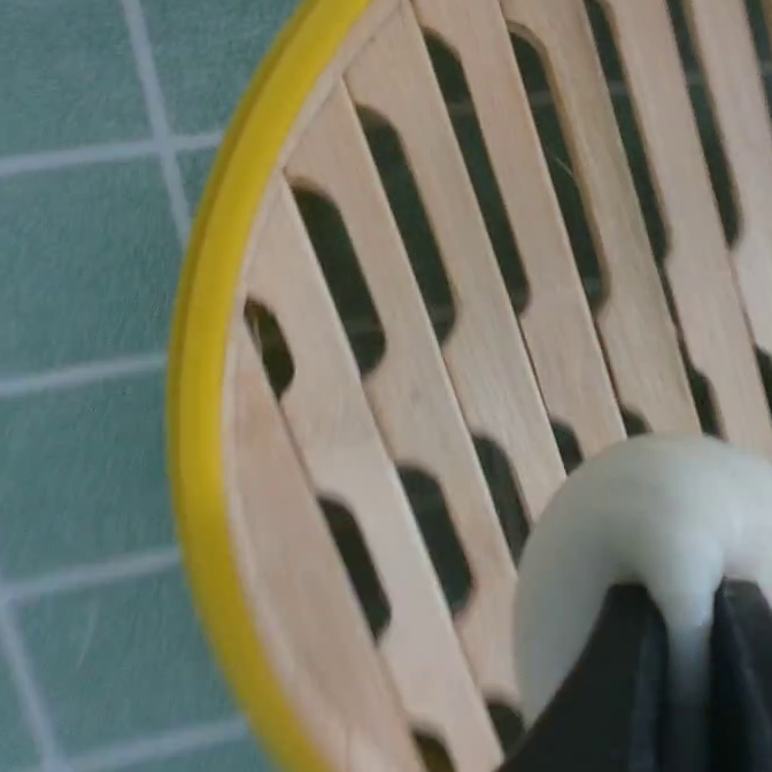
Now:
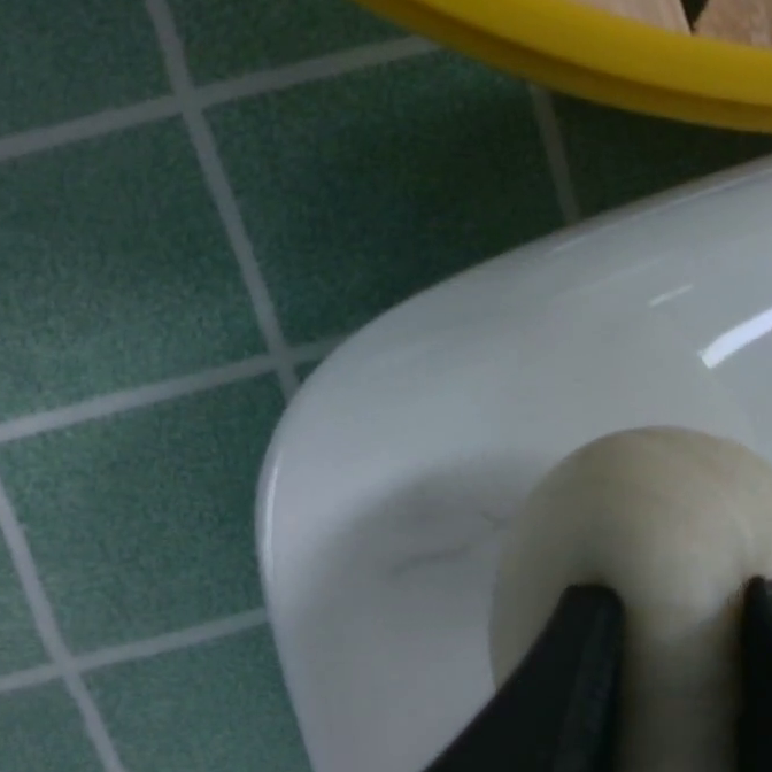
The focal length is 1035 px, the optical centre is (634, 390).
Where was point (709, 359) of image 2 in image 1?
out of view
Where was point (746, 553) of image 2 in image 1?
moved
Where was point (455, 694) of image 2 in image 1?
out of view
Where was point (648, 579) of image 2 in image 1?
moved
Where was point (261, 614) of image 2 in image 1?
out of view
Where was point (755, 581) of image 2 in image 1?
on the gripper
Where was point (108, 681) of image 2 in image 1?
out of view
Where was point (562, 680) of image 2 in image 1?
on the gripper
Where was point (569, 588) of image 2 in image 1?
on the gripper
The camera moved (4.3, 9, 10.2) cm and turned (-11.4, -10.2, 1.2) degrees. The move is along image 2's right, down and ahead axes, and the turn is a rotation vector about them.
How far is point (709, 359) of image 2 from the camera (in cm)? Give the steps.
Match in image 1: out of view, so can't triangulate
Depth ≈ 15.6 cm
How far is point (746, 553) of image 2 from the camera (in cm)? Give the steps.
Match in image 1: it moved, so can't triangulate
Depth ≈ 10.9 cm
